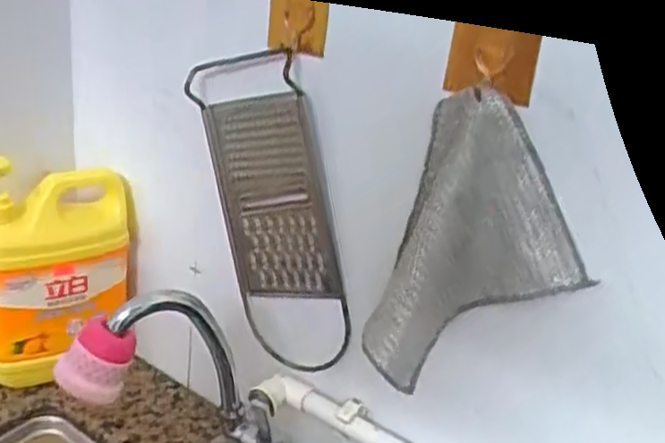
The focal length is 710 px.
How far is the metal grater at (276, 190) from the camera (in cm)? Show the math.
Opposite edges: (234, 56), (321, 371)
True span ≈ 28.5 cm
Span in pixels = √((321 − 234)² + (371 − 56)²) = 327 px
Depth = focal length × true span / span in pixels = 710 × 28.5 / 327 = 61.9 cm
